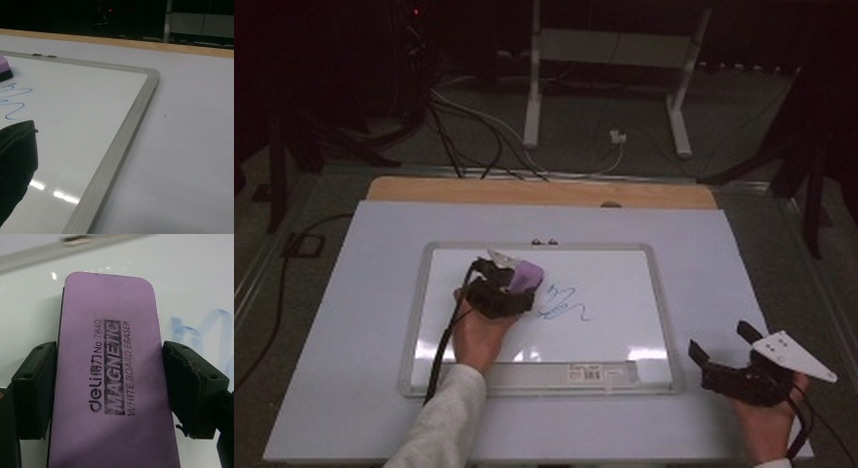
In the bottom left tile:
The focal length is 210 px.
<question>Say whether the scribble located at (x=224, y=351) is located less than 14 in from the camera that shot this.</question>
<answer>yes</answer>
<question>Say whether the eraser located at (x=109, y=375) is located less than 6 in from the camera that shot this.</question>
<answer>yes</answer>
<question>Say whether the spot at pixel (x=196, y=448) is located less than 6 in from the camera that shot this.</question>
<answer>yes</answer>
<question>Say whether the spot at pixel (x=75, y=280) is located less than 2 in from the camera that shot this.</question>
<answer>no</answer>
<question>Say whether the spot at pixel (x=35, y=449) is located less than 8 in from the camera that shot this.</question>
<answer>yes</answer>
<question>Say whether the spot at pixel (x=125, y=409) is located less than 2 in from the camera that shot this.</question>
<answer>no</answer>
